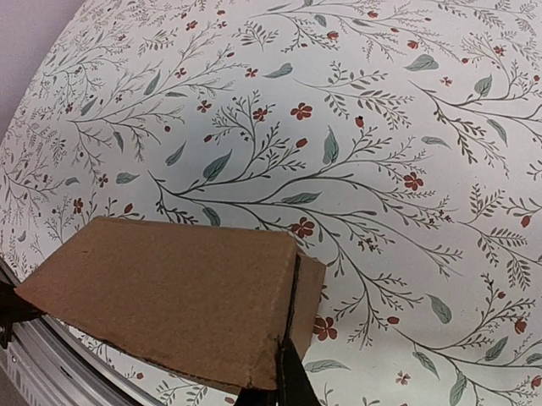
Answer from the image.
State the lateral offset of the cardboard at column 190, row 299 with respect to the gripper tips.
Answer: left 2.5 cm
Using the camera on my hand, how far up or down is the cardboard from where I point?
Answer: up 2.6 cm
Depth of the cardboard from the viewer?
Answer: approximately 8.1 cm
